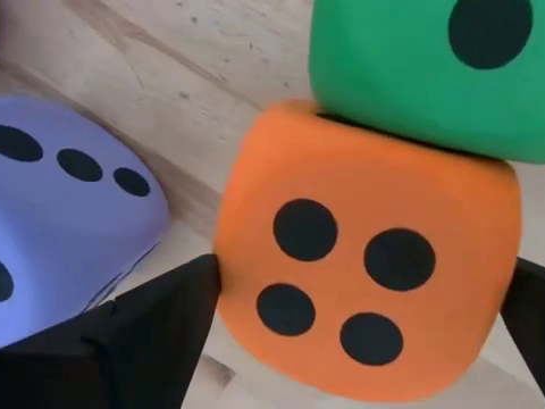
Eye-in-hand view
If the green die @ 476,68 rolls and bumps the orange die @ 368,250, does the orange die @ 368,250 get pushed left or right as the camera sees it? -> left
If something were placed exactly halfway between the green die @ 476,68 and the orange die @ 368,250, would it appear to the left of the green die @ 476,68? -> yes
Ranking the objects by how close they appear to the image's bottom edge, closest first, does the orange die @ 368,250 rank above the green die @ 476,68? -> yes
